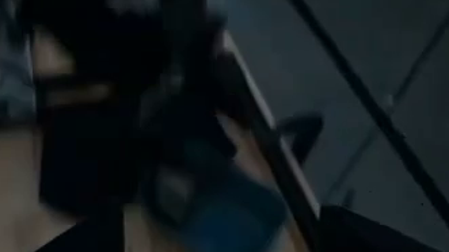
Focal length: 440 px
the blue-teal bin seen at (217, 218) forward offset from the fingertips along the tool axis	0.373 m
